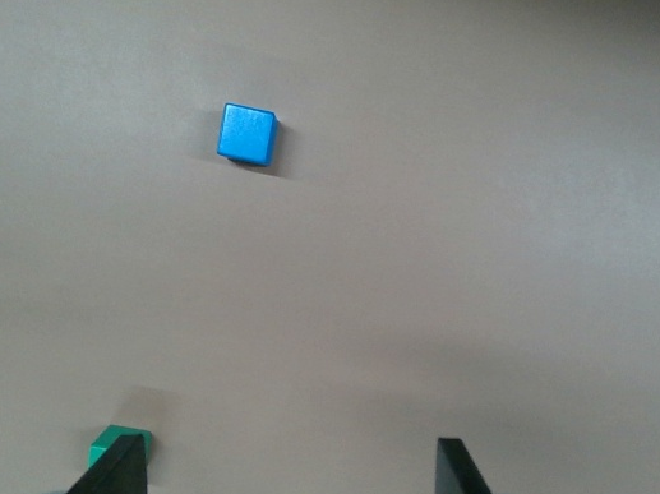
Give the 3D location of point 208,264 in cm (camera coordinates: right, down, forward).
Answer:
(-13.4, 2.0, 54.6)

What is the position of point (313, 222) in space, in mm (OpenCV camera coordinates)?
(-18, -26, 544)

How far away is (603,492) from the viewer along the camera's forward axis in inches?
22.98

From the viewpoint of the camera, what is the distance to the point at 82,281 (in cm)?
54.5

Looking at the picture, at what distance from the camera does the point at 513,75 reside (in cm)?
53.3

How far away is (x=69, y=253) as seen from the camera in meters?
0.541

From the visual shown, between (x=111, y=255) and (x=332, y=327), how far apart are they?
257 mm

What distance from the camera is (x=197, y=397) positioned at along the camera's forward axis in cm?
56.1

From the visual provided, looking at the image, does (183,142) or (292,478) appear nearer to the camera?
(183,142)

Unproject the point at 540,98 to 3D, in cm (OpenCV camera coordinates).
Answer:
(22.6, -15.9, 53.6)

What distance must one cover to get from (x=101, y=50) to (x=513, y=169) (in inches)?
17.94

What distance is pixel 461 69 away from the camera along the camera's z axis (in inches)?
20.90

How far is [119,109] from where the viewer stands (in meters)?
0.527

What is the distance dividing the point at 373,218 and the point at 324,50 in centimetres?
18.4

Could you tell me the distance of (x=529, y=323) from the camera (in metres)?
0.561

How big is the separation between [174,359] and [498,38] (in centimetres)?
49.7

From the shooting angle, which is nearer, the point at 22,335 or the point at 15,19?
the point at 15,19

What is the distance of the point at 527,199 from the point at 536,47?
160mm

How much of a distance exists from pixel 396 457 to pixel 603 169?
0.403 m

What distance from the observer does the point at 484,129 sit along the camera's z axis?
53.8 centimetres
